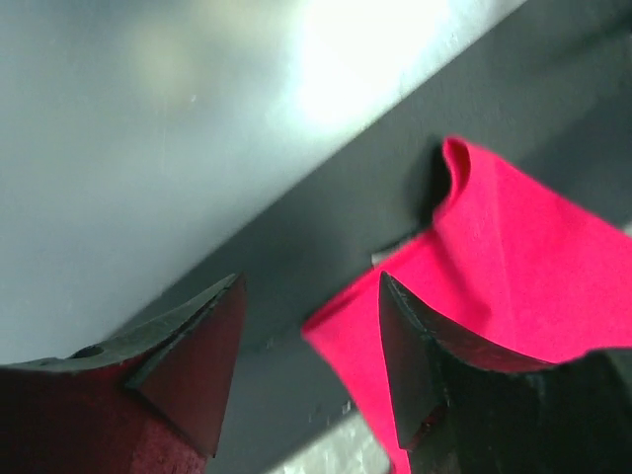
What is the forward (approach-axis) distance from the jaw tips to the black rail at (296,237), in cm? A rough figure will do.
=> Still 4 centimeters.
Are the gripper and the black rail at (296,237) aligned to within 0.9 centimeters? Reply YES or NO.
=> NO
